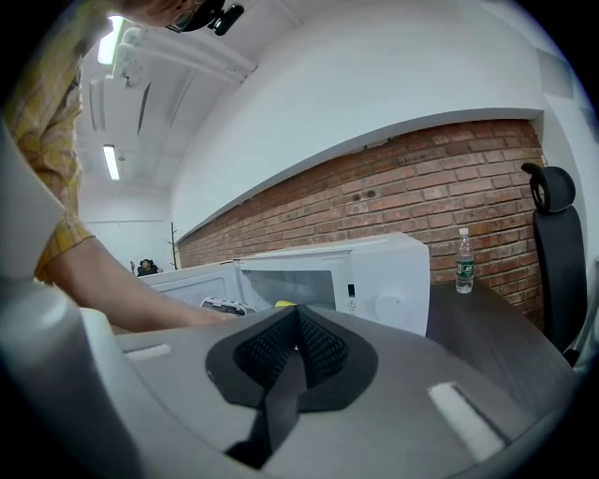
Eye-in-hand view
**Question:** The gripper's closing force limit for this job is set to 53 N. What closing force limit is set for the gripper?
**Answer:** The gripper's closing force limit is 53 N.

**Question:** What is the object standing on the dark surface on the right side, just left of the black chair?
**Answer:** A clear plastic bottle

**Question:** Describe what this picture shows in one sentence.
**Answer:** A wide-angle view past a dark gripper shows a person in a yellow plaid shirt reaching toward an open white microwave, with a bottle, a black chair and a brick wall to the right.

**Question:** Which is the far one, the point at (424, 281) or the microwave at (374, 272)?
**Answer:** the microwave at (374, 272)

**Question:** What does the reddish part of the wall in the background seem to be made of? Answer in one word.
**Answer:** Brick

